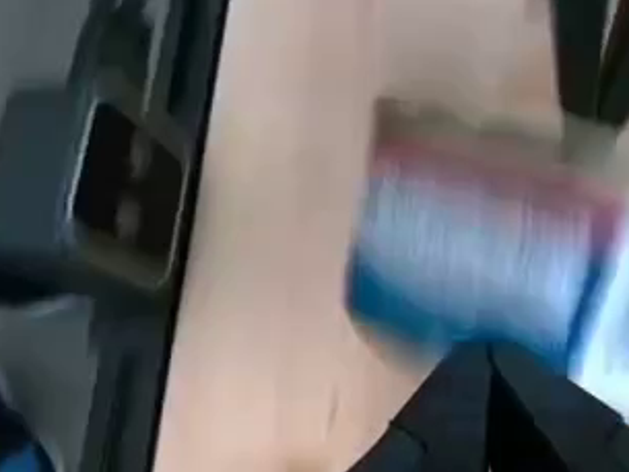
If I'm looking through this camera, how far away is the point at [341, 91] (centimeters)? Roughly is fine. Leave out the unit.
21

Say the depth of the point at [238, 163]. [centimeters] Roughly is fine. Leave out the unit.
21

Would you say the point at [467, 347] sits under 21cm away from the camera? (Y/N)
Y

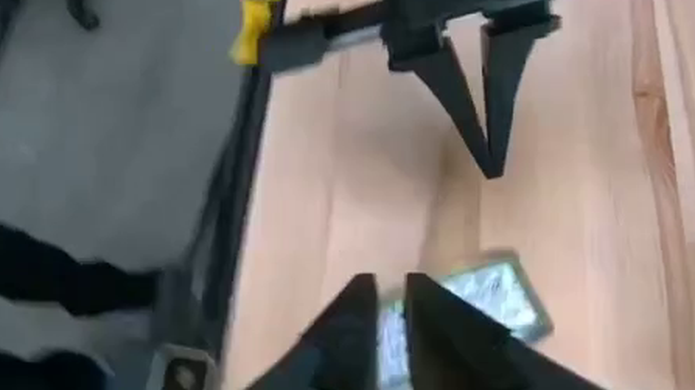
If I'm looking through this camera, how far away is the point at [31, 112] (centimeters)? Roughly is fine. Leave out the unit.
156

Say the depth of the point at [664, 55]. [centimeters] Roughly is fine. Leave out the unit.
27

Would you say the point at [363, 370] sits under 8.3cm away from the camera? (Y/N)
Y

